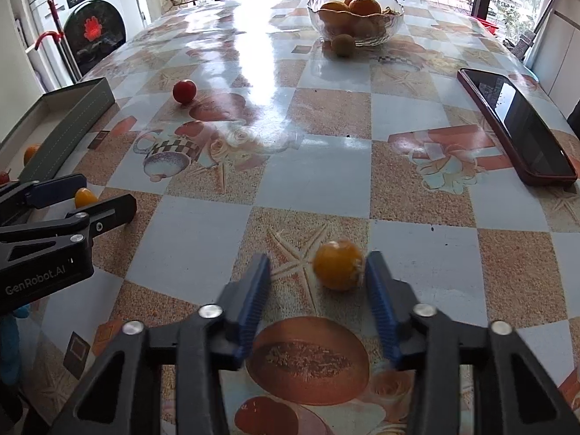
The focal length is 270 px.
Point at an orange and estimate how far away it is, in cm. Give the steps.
Pixel: (338, 261)
Opposite edges: (312, 265), (362, 265)
Apparent size = 362 − 312 = 50 px
True size ≈ 2.2 cm
Depth = focal length × true size ÷ apparent size = 270 × 2.2 ÷ 50 = 11.9 cm
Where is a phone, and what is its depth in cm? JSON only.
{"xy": [535, 153], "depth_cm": 16.4}
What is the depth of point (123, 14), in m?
1.143
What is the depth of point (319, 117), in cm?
20.0
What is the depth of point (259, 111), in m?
0.208
